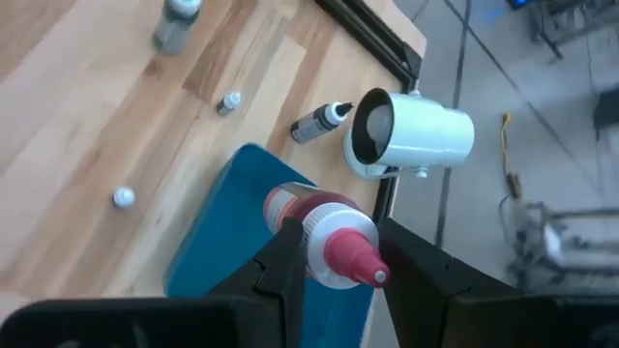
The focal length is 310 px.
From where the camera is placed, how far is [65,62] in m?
0.324

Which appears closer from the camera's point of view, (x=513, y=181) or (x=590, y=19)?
(x=513, y=181)

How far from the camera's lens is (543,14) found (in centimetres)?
426.5

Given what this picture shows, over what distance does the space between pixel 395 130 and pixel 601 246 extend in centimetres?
400.9

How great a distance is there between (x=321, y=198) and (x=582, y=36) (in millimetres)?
5691

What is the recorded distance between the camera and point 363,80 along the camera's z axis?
60.1 centimetres

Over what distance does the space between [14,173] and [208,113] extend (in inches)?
7.93

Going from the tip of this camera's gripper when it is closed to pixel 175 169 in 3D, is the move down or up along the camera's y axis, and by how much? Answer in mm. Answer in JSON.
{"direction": "up", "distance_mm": 26}

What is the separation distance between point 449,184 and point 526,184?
4.592 feet

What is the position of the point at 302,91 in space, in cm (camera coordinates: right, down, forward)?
(-1.4, -13.6, 50.6)

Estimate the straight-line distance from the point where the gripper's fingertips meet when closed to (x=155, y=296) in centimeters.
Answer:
31.0

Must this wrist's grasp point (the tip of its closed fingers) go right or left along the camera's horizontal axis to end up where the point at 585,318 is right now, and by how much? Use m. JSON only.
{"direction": "right", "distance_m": 0.021}

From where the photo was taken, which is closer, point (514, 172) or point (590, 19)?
point (514, 172)

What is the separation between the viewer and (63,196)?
303 mm

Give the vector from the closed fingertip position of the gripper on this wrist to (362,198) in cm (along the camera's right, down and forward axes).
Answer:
(7.8, 2.1, 43.2)

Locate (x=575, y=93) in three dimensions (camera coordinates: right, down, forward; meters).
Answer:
(3.802, -1.185, 4.441)

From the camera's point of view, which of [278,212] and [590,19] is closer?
[278,212]

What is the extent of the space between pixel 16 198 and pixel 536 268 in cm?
361.4

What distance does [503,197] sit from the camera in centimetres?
283.1

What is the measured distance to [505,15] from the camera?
374.6cm

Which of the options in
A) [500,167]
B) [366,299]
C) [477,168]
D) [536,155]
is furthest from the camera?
[536,155]

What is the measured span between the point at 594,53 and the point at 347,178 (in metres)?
5.297

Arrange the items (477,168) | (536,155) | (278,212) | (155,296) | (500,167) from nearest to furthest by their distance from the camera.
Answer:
(278,212) → (155,296) → (477,168) → (500,167) → (536,155)

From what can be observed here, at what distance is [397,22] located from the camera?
0.686 metres

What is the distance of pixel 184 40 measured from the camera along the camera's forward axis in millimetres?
367

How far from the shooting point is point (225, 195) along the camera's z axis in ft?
1.312

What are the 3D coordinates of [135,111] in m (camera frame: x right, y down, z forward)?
(-0.200, -0.074, 0.356)
